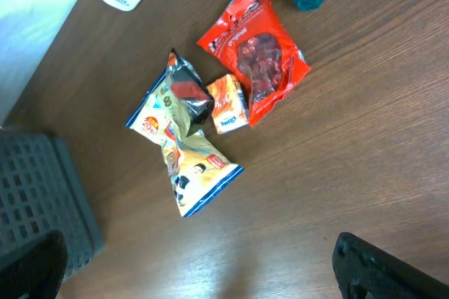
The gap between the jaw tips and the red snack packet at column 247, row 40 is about 0.310 metres.
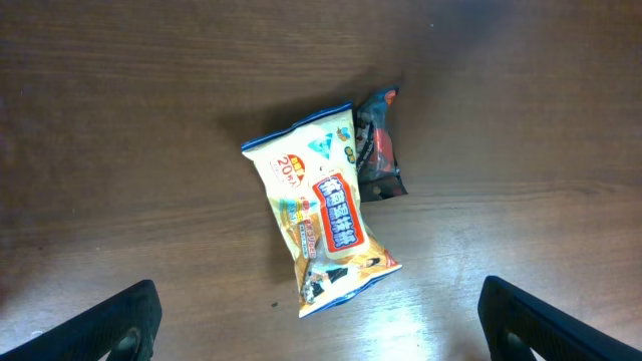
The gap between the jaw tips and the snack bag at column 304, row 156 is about 0.271 metres.
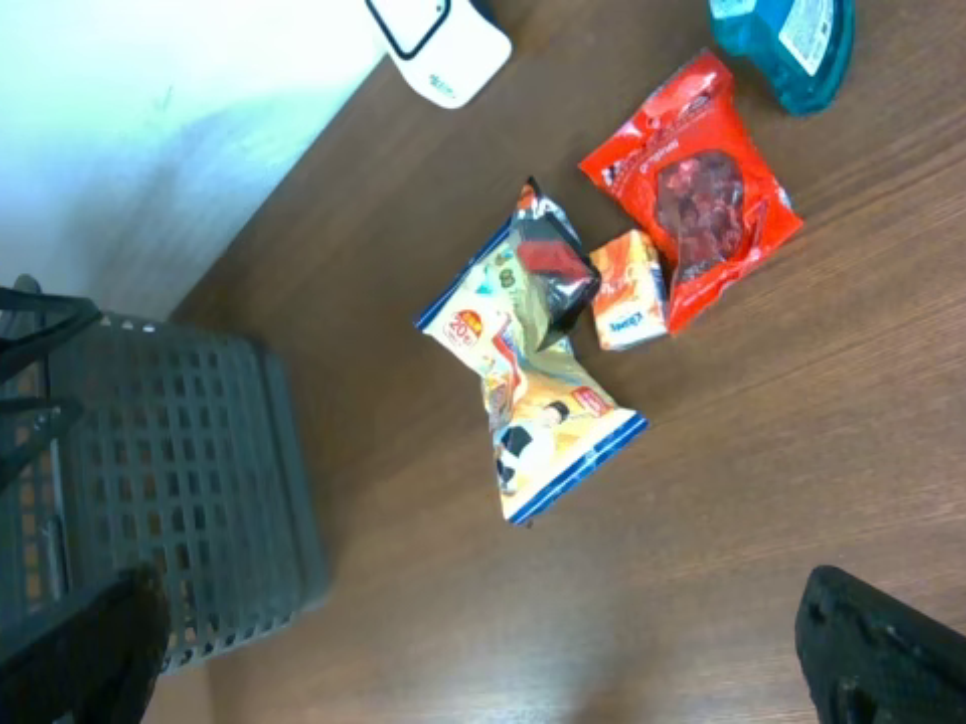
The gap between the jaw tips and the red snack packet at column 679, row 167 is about 0.388 metres.
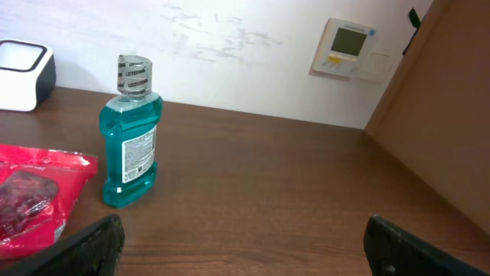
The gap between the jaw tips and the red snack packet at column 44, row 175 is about 0.277 metres.
